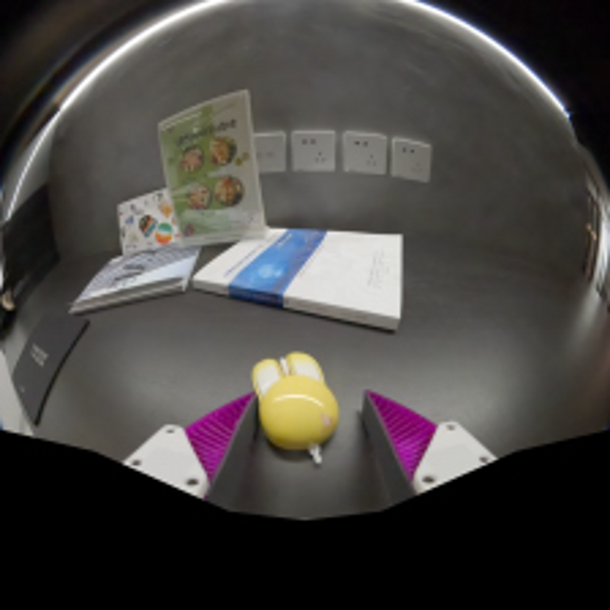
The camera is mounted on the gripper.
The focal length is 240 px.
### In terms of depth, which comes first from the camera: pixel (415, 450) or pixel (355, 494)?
Between pixel (415, 450) and pixel (355, 494), the one that comes first in depth is pixel (415, 450).

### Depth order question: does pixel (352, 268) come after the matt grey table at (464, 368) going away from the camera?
Yep.

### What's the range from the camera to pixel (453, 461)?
Pixel (453, 461) has a depth from the camera of 62 mm.

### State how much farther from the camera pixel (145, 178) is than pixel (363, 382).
The range offset of pixel (145, 178) beyond pixel (363, 382) is 235 mm.

